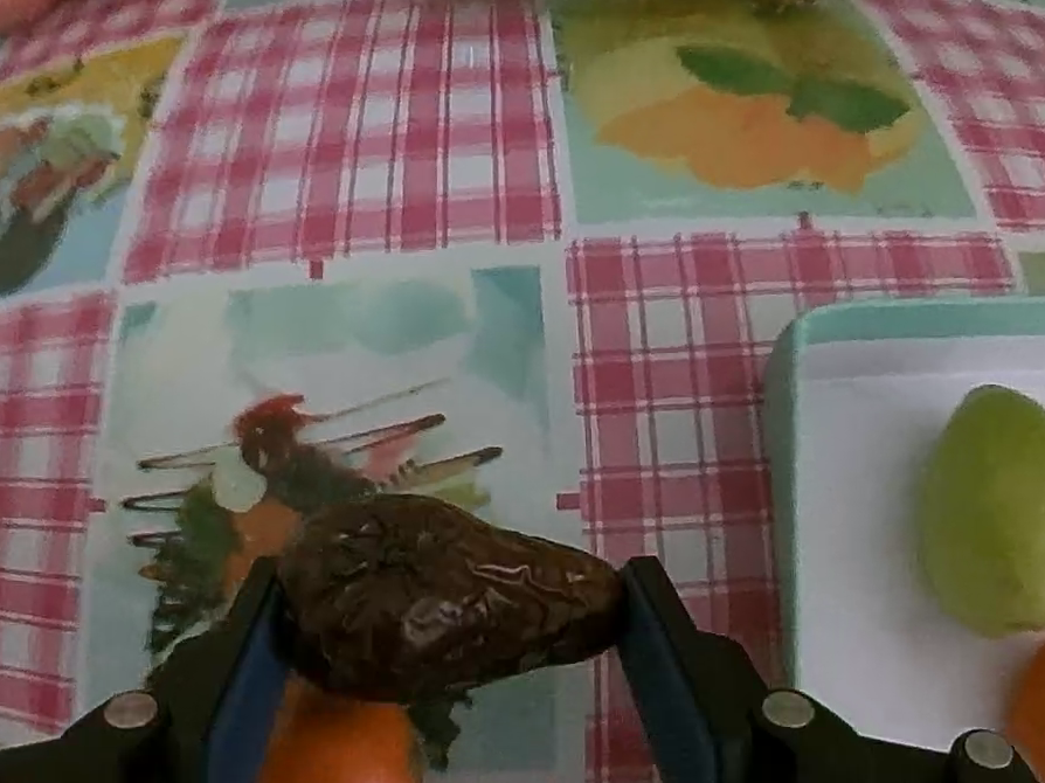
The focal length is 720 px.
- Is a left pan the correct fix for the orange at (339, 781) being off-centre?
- Yes
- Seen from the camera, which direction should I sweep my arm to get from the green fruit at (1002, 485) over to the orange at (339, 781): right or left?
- Left
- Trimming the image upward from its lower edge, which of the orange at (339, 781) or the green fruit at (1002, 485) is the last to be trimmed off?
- The green fruit
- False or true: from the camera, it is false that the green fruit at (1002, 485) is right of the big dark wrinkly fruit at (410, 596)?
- False
